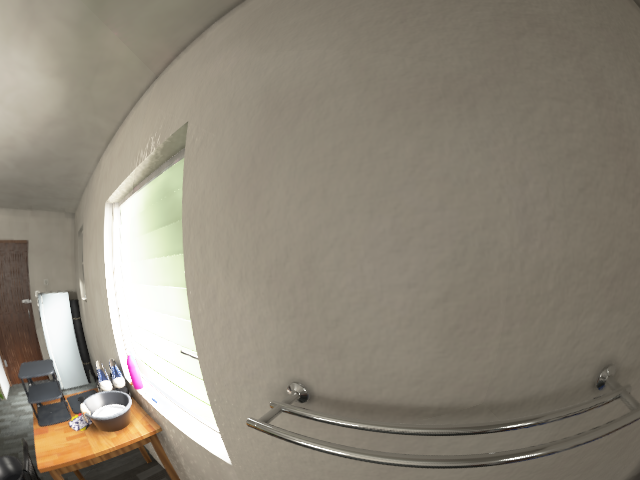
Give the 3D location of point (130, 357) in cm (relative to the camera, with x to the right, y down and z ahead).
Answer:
(-105.3, 65.3, 93.8)

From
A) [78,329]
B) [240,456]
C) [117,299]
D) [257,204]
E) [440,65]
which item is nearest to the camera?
[440,65]

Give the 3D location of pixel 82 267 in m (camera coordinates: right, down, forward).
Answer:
(-3.013, 0.349, 1.992)

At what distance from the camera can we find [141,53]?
0.628 m

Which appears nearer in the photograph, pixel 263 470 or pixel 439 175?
pixel 439 175

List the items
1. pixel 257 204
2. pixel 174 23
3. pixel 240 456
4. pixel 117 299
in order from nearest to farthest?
1. pixel 257 204
2. pixel 240 456
3. pixel 174 23
4. pixel 117 299

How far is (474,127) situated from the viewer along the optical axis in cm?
27.2

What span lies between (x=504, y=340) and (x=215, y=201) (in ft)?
1.978

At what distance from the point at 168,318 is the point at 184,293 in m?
0.201

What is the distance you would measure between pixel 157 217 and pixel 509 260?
3.723ft

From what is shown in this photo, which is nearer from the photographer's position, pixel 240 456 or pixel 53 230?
pixel 240 456

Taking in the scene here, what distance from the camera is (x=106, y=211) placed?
42.97 inches

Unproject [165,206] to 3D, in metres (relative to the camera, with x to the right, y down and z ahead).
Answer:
(-0.619, -0.134, 0.826)

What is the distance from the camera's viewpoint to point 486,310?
0.265 metres

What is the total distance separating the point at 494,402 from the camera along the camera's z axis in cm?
24.1

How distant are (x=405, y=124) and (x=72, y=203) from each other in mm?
3844

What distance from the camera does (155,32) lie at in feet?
1.815

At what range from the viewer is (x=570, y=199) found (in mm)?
204

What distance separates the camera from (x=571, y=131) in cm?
19.2

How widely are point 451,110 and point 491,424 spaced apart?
0.446 m

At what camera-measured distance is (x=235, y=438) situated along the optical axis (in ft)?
1.628

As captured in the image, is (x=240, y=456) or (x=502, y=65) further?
(x=240, y=456)

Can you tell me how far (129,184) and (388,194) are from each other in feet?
4.107
